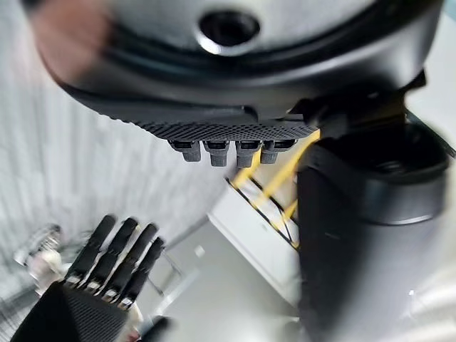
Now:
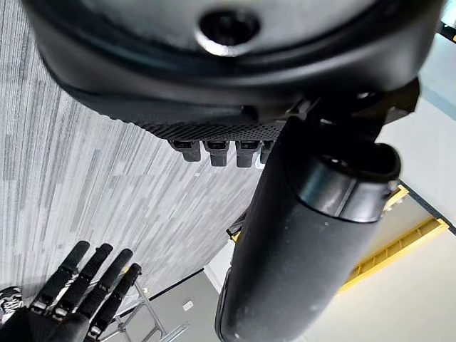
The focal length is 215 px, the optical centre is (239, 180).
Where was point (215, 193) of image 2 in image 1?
hidden
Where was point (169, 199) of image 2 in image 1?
[164, 153]
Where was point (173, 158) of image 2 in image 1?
hidden
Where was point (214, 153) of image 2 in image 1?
on the gripper
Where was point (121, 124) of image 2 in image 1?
hidden
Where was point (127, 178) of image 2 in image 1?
[116, 135]
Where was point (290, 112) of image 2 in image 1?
on the gripper
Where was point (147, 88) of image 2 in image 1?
on the gripper
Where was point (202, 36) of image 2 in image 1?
on the gripper
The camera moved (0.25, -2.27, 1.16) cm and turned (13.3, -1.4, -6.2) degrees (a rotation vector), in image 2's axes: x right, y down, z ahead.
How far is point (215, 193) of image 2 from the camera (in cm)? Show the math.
In image 1: hidden, so can't triangulate
Depth by eye ≈ 171.1 cm
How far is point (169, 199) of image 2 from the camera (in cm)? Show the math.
In image 1: (164, 153)
Lens distortion: small
Corrected for the turn = (164, 153) rotated by (-13.3, 1.4, 6.2) degrees = (171, 195)
Parallax in y = 195 - 199 = -4 px, too small to triangulate
Depth by eye ≈ 134.0 cm
